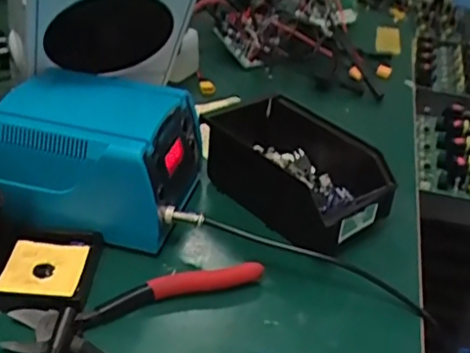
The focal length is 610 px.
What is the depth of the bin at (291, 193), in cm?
54.6
